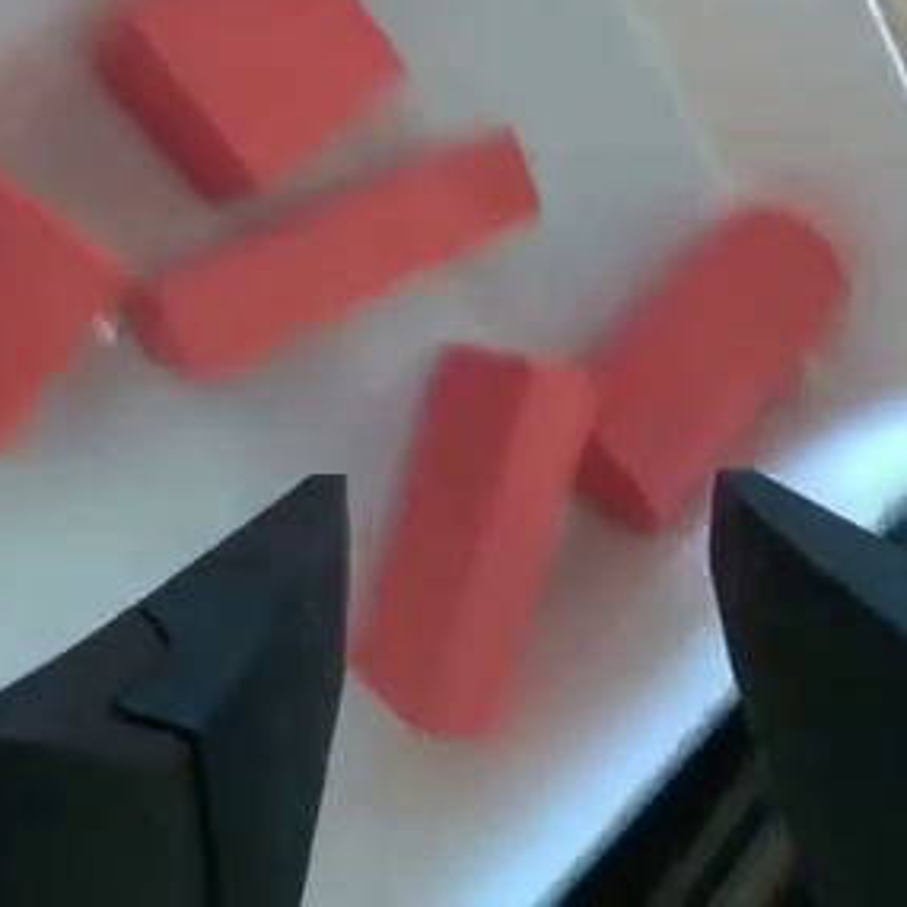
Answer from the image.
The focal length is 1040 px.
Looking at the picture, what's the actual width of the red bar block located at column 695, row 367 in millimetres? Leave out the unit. 31
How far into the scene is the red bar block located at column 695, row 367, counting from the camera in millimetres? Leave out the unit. 189
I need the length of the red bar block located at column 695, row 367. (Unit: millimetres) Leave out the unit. 66
